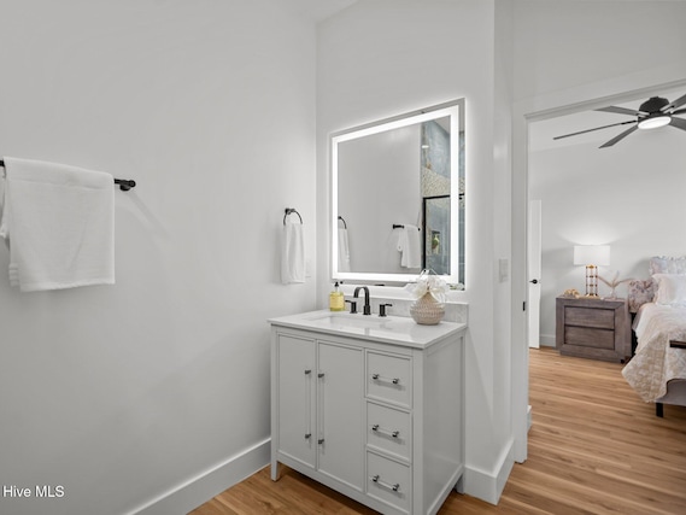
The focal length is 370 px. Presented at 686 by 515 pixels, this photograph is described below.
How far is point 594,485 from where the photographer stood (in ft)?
6.43

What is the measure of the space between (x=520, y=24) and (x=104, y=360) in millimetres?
2709

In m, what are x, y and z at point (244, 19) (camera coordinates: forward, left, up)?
(2.04, 0.55, 1.33)

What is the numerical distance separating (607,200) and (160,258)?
5.34 meters

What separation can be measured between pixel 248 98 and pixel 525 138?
63.5 inches

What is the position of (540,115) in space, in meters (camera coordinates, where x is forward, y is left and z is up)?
(2.08, -1.12, 0.80)

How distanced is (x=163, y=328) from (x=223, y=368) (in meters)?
0.41

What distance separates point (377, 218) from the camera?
2.45 metres

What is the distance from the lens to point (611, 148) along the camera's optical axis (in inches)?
186

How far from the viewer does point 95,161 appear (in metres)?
1.45

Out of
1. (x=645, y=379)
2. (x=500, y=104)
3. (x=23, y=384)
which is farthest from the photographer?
(x=645, y=379)

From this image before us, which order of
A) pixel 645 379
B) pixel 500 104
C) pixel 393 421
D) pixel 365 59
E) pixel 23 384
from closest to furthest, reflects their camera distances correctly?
pixel 23 384 → pixel 393 421 → pixel 500 104 → pixel 365 59 → pixel 645 379

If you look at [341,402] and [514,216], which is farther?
[514,216]

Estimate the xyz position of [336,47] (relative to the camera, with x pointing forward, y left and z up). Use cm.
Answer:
(248, 4, 142)

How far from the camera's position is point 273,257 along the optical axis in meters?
2.22

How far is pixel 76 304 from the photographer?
1401 mm

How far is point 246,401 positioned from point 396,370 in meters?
0.97

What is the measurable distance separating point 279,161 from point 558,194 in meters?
4.42

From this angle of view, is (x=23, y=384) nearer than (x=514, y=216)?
Yes

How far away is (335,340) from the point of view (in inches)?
69.5

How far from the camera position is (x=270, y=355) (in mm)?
2116

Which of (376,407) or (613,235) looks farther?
(613,235)

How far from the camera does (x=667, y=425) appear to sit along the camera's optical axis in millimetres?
2677
